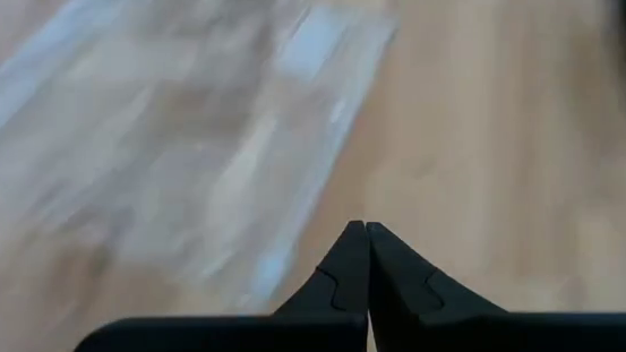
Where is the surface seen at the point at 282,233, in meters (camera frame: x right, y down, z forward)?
(-0.012, 0.023, 0.147)

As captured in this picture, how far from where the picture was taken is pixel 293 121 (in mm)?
168

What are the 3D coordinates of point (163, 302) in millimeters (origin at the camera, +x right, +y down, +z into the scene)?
(-53, 45, 133)

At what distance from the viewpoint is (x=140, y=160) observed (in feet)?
0.506

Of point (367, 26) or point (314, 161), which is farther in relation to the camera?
point (367, 26)

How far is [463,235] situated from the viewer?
0.153m

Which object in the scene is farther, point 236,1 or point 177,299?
point 236,1

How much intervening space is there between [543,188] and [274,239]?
126 millimetres

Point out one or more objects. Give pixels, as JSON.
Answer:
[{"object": "clear bag", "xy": [170, 138]}]

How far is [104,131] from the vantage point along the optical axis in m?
0.158

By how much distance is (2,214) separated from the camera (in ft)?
0.462

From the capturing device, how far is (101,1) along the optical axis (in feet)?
0.612

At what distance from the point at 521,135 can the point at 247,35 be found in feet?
0.478

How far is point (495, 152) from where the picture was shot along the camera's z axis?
0.171 m

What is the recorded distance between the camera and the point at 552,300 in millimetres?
144

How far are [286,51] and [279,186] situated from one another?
0.073 metres

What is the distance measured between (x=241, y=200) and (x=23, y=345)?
85 mm

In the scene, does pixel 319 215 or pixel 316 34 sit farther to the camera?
pixel 316 34
